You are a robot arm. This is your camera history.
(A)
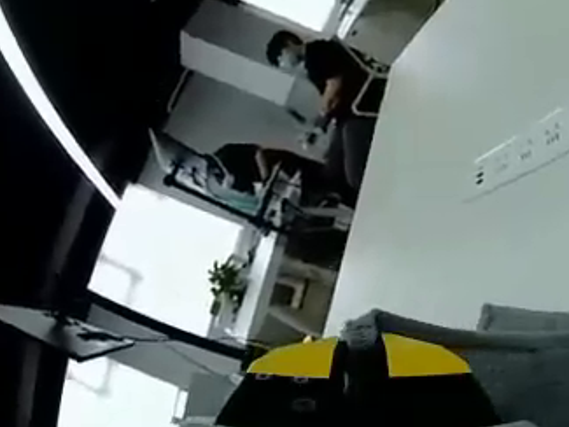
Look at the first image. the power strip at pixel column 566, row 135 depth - 28 cm.
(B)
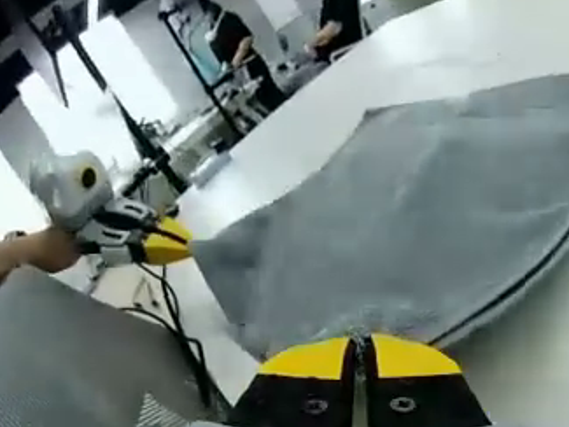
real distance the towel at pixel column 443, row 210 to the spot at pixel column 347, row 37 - 230 cm.
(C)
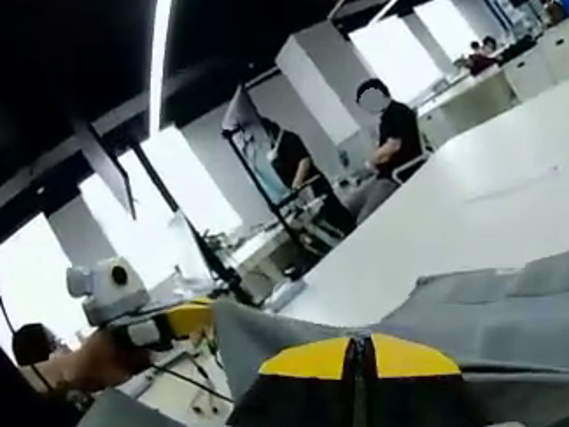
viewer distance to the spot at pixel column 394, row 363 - 9 cm.
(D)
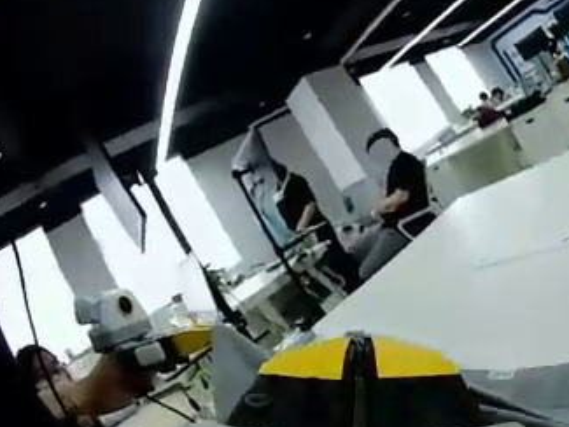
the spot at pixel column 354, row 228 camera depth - 402 cm.
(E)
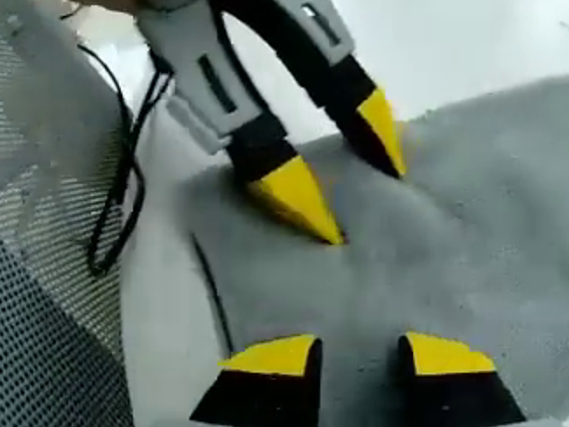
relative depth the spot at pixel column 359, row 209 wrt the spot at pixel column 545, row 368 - 7 cm.
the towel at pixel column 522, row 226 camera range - 16 cm.
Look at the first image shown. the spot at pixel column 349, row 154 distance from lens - 208 cm.
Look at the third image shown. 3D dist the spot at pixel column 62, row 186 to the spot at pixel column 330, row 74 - 384 cm.
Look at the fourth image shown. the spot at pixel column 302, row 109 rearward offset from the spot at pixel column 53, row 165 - 120 cm.
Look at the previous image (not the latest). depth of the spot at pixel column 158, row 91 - 358 cm.
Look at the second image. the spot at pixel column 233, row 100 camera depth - 235 cm.
